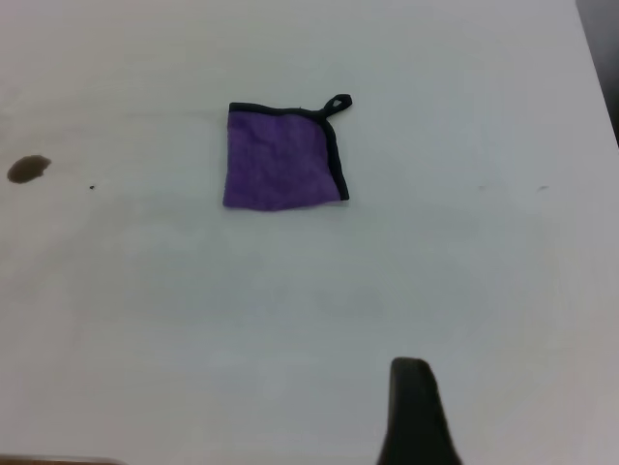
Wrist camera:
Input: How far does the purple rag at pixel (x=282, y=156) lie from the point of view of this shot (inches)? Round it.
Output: ~22 inches
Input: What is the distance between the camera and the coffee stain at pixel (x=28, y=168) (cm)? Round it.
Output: ~57 centimetres
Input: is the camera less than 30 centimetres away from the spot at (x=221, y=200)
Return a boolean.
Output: false
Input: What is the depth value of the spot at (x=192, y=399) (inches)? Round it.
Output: ~18 inches
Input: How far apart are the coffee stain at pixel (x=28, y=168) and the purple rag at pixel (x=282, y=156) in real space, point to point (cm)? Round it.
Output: ~24 centimetres
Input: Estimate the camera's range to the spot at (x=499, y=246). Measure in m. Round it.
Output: ~0.54 metres
